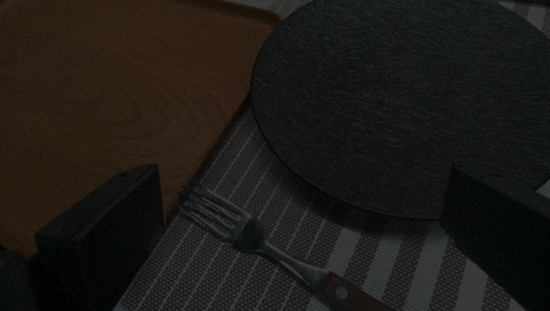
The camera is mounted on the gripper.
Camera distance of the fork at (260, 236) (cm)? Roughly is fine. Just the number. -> 18
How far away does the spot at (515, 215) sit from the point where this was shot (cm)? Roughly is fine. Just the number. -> 7
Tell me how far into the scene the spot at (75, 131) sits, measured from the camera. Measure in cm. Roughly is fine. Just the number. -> 24
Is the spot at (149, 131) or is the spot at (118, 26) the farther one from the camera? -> spot at (118, 26)
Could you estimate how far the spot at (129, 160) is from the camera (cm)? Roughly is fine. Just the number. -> 22
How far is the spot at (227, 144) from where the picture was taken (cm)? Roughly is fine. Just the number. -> 21
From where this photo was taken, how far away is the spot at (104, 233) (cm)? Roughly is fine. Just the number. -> 6
